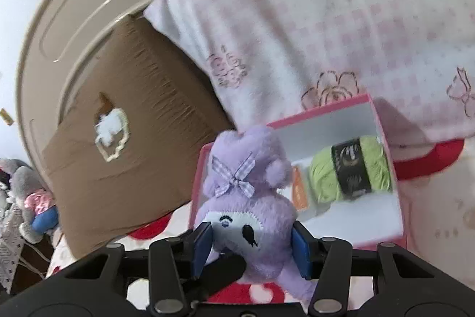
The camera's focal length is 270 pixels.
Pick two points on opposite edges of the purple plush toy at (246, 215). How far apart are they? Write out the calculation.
Actual span ≈ 8.8 cm
Endpoints: (230, 131), (260, 282)
Apparent span = √((260 - 230)² + (282 - 131)²) = 154 px
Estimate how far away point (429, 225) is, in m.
0.298
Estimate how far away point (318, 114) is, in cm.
37.8
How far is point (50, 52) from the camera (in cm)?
47.9
